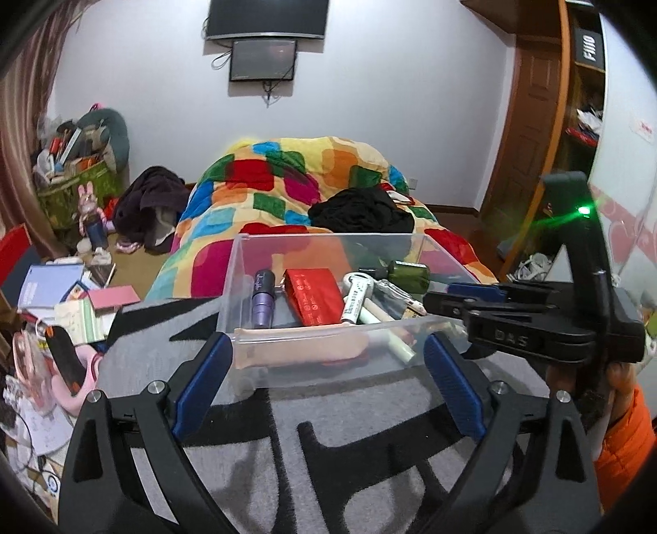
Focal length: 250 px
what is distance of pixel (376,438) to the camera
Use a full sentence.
The range from the camera to pixel (376,438) is 6.5 inches.
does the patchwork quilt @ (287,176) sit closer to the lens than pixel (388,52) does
yes
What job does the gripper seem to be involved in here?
It seems to be handling or sorting small items in a clear plastic bin.
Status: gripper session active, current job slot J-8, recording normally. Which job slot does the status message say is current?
The current job slot is J-8.
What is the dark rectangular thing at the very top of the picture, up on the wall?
A wall-mounted TV or monitor
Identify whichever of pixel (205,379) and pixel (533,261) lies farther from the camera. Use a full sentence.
Of the two, pixel (205,379) and pixel (533,261), the farther is pixel (533,261).
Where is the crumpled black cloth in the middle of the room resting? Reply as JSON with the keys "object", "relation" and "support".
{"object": "black cloth", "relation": "on", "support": "colourful quilt"}
